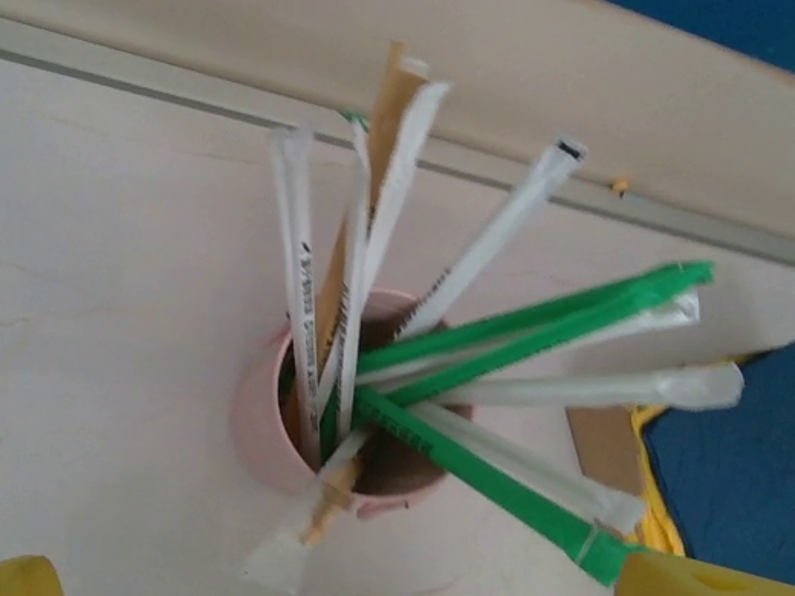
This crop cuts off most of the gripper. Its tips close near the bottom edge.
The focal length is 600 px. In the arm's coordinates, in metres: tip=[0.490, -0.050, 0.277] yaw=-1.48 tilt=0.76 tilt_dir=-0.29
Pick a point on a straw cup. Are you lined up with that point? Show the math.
Straw cup: at (343, 440)
Spot straight below the gripper: (183, 534)
Gap right in the picture ≈ 0.061 m
Gap up in the picture ≈ 0.044 m
Picture right, in the arm's axes = (cos(yaw), sin(yaw)) = (cos(-1.48), sin(-1.48)) = (0.091, -0.996)
Picture up, in the arm's axes = (-sin(yaw), cos(yaw)) = (0.996, 0.091)
Move = gap right · picture right + gap up · picture up = 0.061 · (0.091, -0.996) + 0.044 · (0.996, 0.091) = (0.049, -0.057) m
New position = tip + move = (0.490, -0.050) + (0.049, -0.057) = (0.539, -0.107) m
Length of the move = √(0.049² + (-0.057)²) = 0.075 m
Lined up (within 0.02 m)? 0.075 ≥ 0.02, so no
